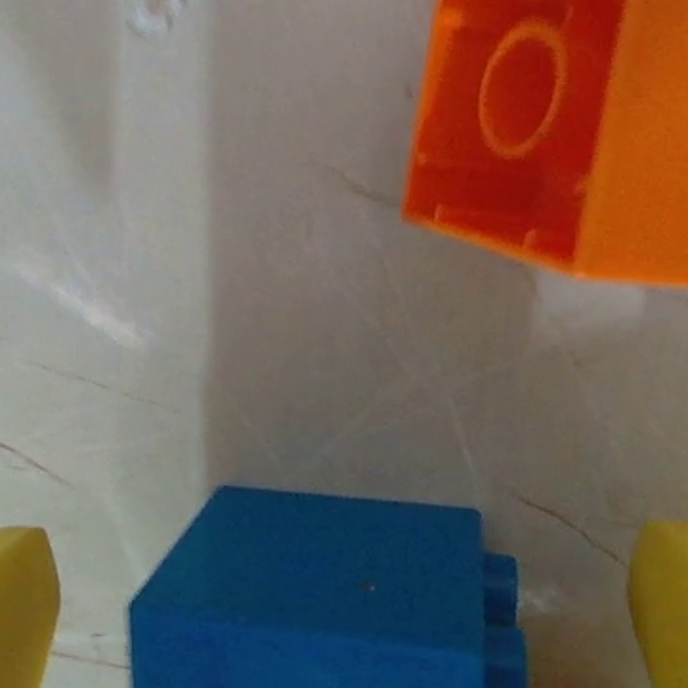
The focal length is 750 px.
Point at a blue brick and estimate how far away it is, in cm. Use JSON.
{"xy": [320, 623], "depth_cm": 7.8}
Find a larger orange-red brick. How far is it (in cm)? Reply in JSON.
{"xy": [625, 50], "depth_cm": 5.9}
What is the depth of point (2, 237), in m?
0.111
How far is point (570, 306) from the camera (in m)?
0.098
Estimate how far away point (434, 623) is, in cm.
7.8
